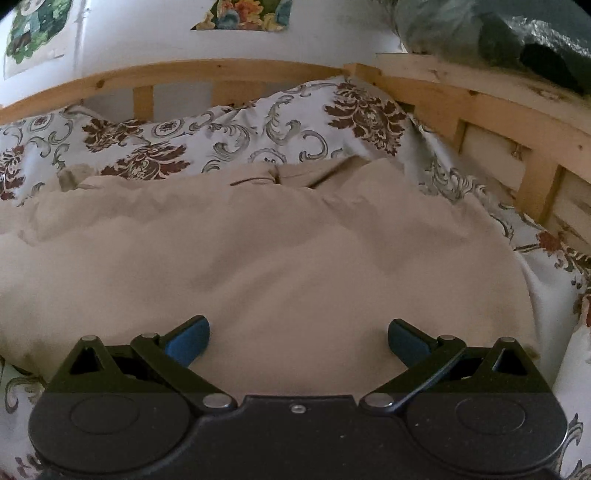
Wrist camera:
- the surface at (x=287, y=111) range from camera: 424 mm
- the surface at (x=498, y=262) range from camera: 158 mm
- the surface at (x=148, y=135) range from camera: 436 mm
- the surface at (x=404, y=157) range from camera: 379 mm
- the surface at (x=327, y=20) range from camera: 510 mm
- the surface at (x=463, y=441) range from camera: 37 mm
